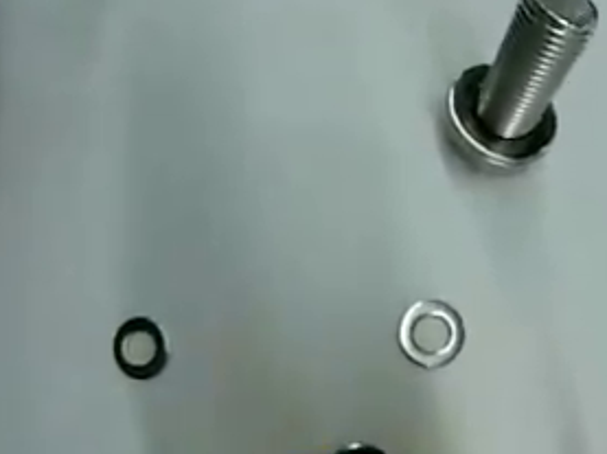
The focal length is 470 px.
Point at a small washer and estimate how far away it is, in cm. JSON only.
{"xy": [426, 356], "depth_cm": 13.0}
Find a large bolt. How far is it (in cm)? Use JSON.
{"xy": [500, 104], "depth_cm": 11.8}
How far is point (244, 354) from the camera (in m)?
0.13
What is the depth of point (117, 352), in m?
0.13
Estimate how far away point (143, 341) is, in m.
0.13
